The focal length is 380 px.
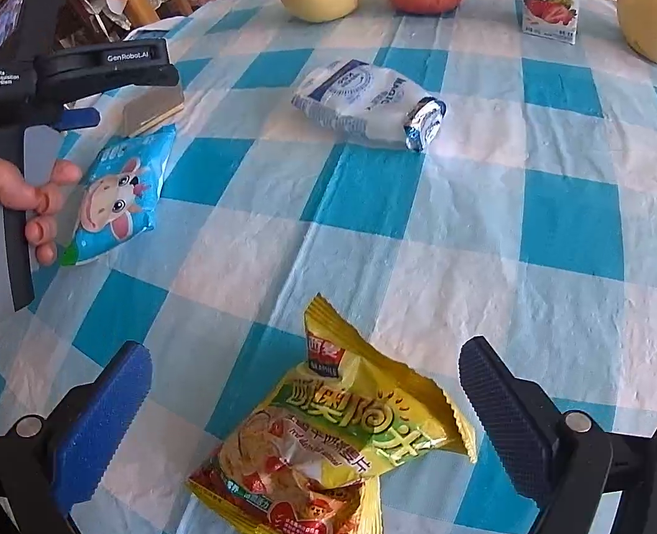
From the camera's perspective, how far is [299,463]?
0.373 feet

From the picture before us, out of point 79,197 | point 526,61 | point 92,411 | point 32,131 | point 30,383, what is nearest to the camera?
point 92,411

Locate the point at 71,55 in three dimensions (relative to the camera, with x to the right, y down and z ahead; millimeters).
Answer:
(-138, -112, 148)

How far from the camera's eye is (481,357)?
9.8 centimetres

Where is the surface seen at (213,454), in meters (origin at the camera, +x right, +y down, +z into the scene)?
(-0.044, 0.075, 0.135)

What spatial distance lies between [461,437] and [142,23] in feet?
5.13

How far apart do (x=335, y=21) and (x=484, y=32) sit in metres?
0.14

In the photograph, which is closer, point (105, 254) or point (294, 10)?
point (105, 254)

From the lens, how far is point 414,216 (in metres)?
0.18

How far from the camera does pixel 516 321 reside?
14.5cm

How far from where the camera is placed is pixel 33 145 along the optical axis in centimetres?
16.3

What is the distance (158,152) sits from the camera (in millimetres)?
235

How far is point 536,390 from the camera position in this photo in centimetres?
8.1

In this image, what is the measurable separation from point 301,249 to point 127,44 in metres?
0.16

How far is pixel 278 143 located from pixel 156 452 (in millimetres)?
190

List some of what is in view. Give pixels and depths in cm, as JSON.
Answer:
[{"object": "yellow snack bag", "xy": [331, 460], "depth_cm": 11.2}, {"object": "checked tablecloth", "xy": [574, 224], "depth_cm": 15.7}]

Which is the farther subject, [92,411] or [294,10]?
[294,10]

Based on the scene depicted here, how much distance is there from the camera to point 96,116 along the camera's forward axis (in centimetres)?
28.0
